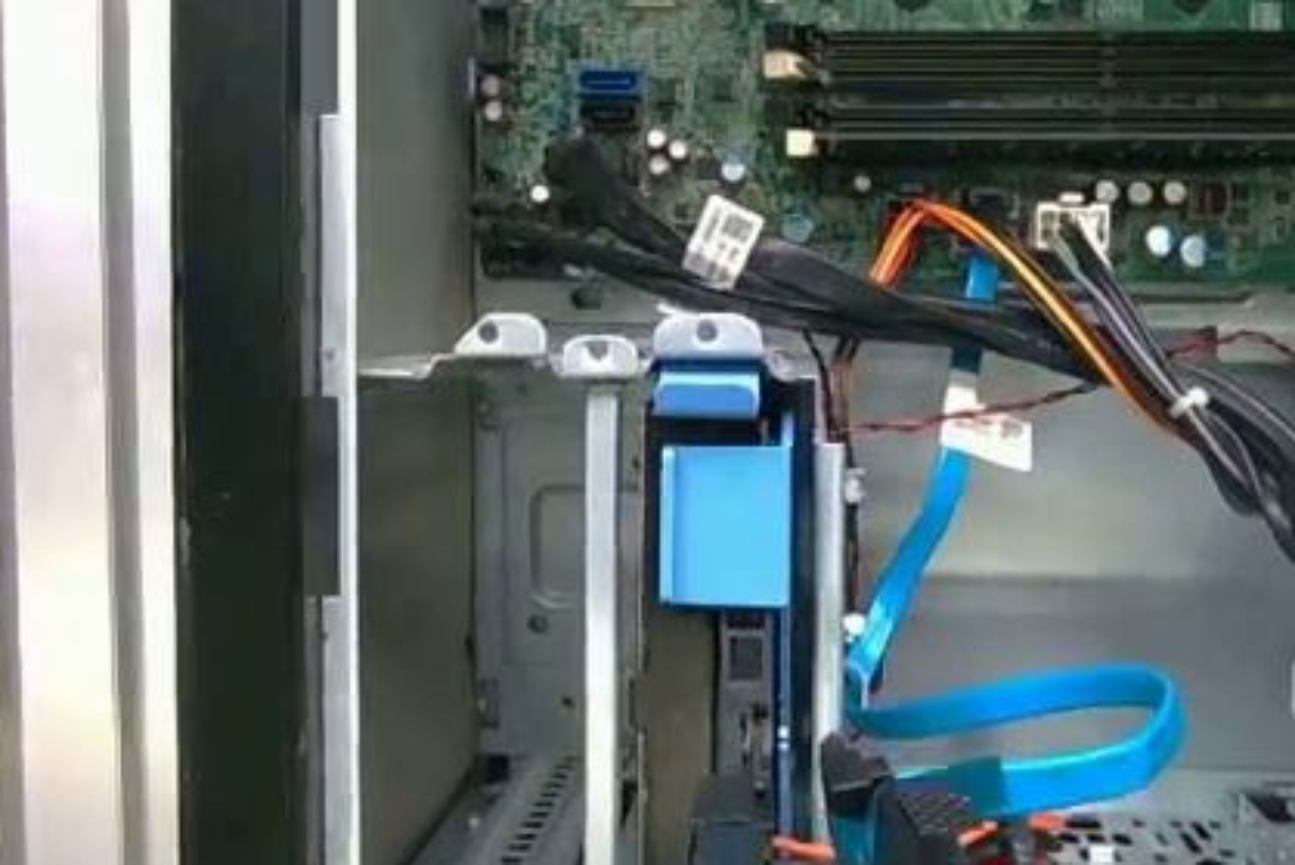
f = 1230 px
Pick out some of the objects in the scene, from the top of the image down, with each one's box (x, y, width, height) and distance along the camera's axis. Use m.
blue flat cable: [846, 254, 337, 564], 0.175 m
blue plastic drive bracket: [654, 363, 108, 59], 0.196 m
blue plastic drive bracket: [657, 419, 139, 192], 0.201 m

